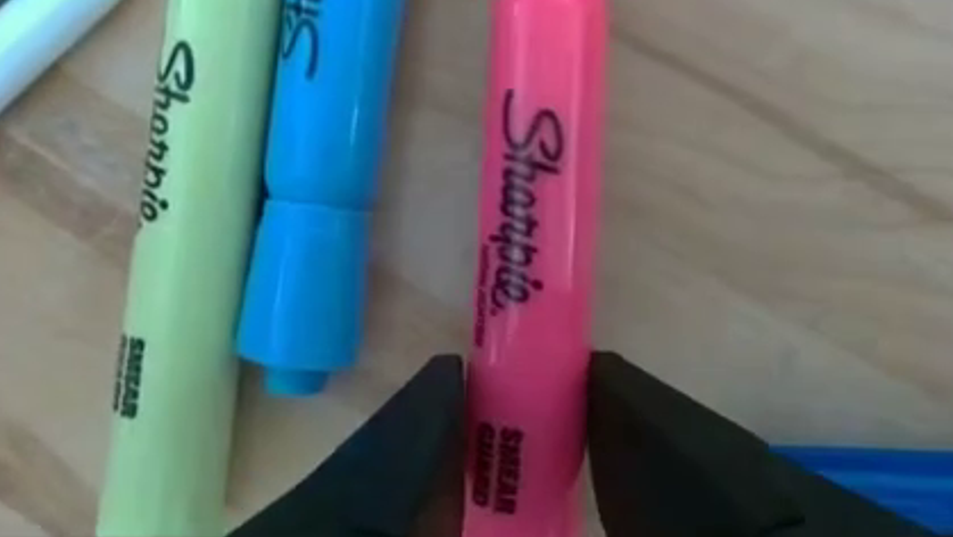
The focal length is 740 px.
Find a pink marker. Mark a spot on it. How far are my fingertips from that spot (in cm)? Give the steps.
Where the fingertips would meet: at (515, 379), depth ≈ 11.0 cm
Pink marker: at (537, 176), depth ≈ 9.5 cm
Ahead = object depth − fingertip depth = 9.5 − 11.0 = -1.5 cm
Right of the fingertips ≈ 0.2 cm
Down from the fingertips ≈ -2.9 cm
Distance = √(ahead² + right² + down²) = √((-1.5)² + 0.2² + (-2.9)²) = 3.3 cm
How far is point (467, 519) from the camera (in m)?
0.097
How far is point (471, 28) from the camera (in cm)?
11.5
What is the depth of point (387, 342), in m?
0.117
